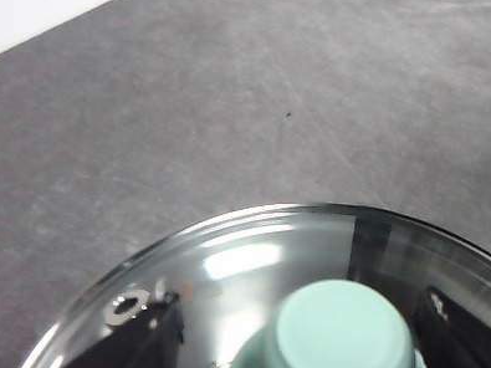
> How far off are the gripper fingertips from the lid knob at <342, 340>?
approximately 1.6 cm
